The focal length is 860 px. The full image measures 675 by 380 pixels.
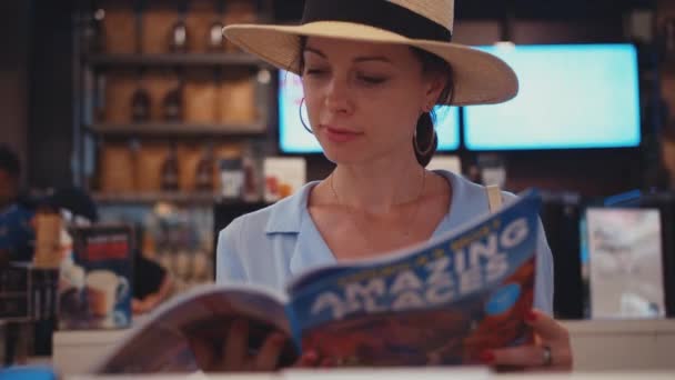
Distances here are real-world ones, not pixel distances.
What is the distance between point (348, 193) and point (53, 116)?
5029 mm

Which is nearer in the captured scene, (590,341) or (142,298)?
(590,341)

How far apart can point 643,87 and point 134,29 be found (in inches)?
129

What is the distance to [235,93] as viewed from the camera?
5.65m

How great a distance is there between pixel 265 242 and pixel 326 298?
69 cm

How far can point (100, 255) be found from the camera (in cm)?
254

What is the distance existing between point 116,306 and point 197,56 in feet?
10.6

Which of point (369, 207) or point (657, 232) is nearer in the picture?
point (369, 207)

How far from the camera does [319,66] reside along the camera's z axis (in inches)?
50.3

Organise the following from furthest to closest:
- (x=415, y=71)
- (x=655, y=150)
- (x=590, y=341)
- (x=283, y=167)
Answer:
(x=655, y=150)
(x=283, y=167)
(x=590, y=341)
(x=415, y=71)

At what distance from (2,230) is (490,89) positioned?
3235 millimetres

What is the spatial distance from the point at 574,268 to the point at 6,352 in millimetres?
1829

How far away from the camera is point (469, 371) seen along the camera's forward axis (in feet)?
1.92

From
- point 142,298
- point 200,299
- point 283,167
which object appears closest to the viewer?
point 200,299

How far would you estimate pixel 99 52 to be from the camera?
559cm

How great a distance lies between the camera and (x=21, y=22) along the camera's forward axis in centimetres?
602

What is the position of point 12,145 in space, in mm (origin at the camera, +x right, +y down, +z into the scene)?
(-2304, -319, 6070)

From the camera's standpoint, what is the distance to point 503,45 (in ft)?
16.8

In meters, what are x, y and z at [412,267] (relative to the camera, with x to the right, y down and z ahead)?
(0.06, 0.06, 0.72)

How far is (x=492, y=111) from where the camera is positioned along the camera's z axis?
5027 millimetres

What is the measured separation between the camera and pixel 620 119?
198 inches

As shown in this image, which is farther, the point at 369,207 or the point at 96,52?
the point at 96,52

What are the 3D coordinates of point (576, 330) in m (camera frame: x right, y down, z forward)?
(0.71, 0.42, 2.54)
